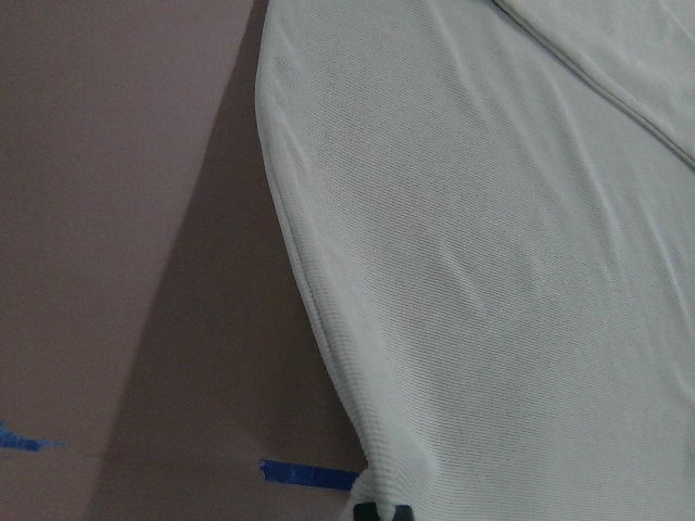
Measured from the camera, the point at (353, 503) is 6.7 inches away.
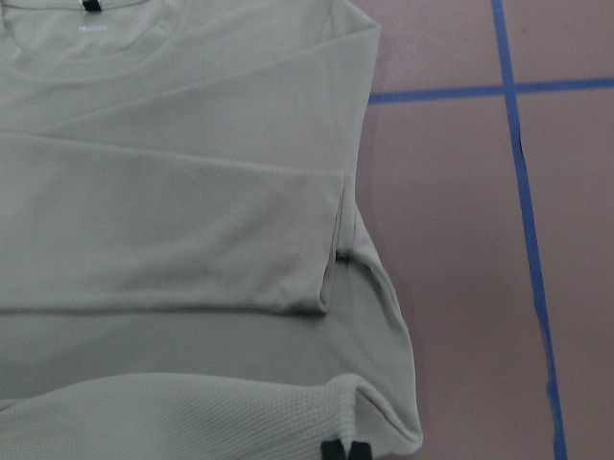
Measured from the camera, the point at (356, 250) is 14.9 inches away.
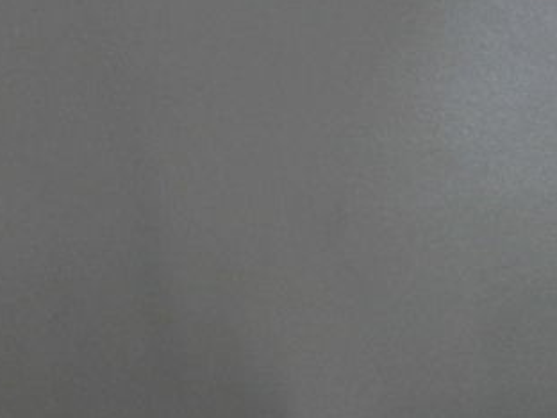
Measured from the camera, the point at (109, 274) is 10.4 inches away.
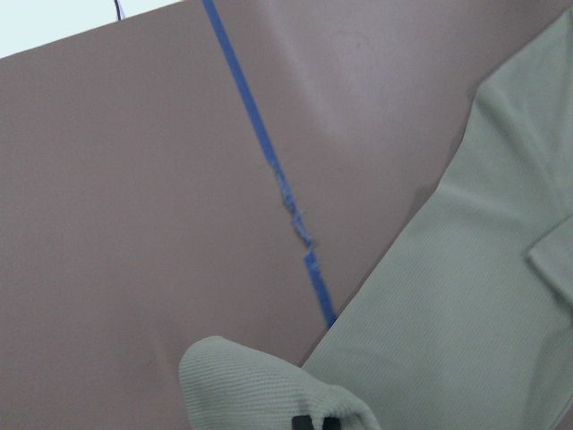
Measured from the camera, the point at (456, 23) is 16.4 inches away.
